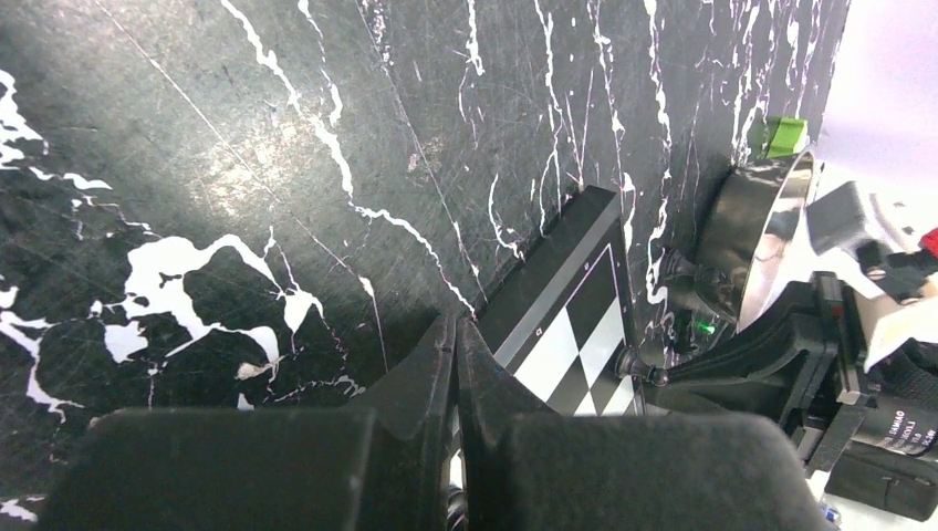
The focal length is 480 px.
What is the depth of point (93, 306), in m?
0.081
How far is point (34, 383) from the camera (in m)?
0.078
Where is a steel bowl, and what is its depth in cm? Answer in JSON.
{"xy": [743, 243], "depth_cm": 29.0}
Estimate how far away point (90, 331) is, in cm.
8.1
